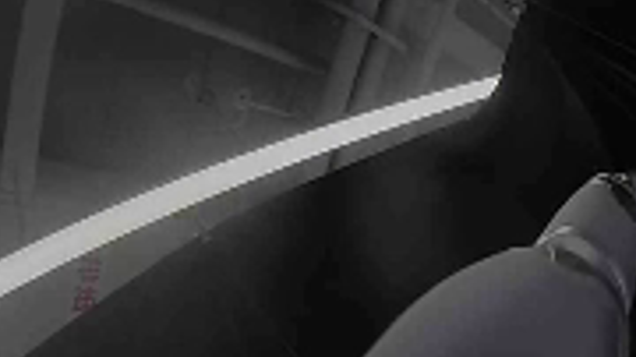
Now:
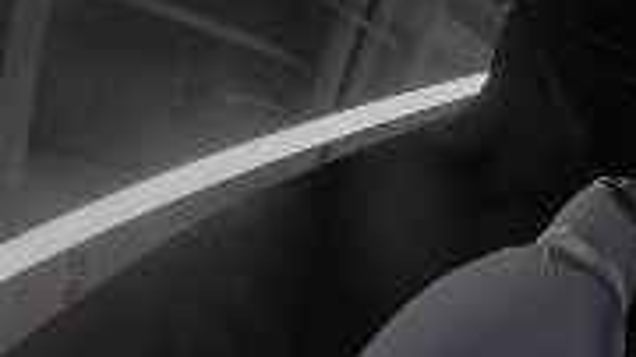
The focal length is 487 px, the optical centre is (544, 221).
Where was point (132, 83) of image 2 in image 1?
[142, 90]
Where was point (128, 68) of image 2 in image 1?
[139, 76]
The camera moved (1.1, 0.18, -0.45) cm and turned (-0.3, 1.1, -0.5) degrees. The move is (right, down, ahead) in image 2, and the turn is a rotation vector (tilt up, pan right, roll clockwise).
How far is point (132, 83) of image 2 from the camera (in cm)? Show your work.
In image 1: (142, 90)
Lens distortion: too large to triangulate
Estimated depth ≈ 193.4 cm
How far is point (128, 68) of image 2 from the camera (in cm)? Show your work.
In image 1: (139, 76)
Lens distortion: too large to triangulate
Estimated depth ≈ 189.3 cm
